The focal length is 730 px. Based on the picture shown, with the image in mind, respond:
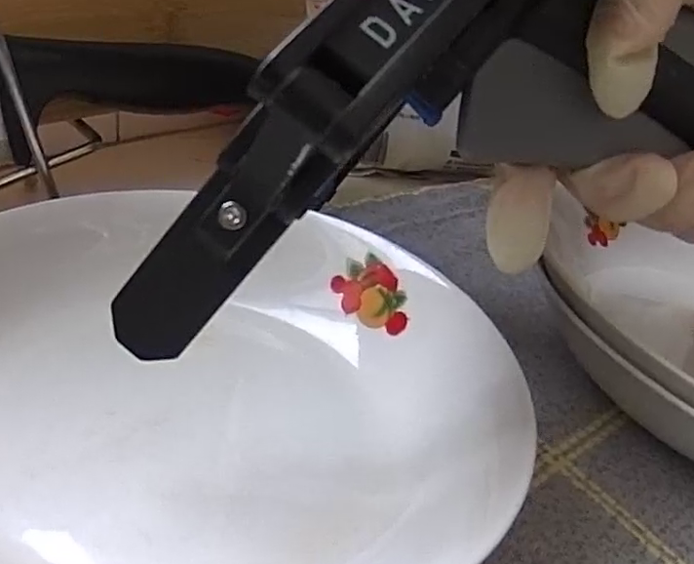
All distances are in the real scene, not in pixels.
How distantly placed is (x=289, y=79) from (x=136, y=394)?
4.53 inches

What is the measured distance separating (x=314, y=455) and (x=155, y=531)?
0.047 metres

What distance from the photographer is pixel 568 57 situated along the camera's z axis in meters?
0.179

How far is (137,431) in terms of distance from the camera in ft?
0.593

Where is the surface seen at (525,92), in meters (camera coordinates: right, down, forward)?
(0.048, -0.050, 0.184)

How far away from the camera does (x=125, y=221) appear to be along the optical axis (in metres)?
0.232

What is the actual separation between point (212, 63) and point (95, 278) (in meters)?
0.103

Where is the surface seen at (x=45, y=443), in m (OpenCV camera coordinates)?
(-0.076, 0.040, 0.170)

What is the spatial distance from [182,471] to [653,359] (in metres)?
0.130

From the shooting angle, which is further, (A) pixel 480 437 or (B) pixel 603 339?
(B) pixel 603 339

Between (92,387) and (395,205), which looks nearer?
(92,387)

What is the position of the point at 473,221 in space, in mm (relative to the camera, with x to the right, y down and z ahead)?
(61, -29, 347)

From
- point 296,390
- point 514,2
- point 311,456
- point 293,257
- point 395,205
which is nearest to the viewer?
point 514,2

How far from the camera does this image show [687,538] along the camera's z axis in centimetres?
18.6

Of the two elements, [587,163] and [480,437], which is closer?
[480,437]

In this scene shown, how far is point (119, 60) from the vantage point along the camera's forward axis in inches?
9.73

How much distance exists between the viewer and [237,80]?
0.281 meters

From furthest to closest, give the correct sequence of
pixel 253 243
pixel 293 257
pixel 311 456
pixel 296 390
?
1. pixel 293 257
2. pixel 296 390
3. pixel 311 456
4. pixel 253 243

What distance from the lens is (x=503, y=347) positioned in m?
0.186

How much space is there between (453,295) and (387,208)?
14.1 centimetres

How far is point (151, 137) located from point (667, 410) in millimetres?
305

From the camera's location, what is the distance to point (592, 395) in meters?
0.239

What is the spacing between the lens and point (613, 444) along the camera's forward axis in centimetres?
21.8
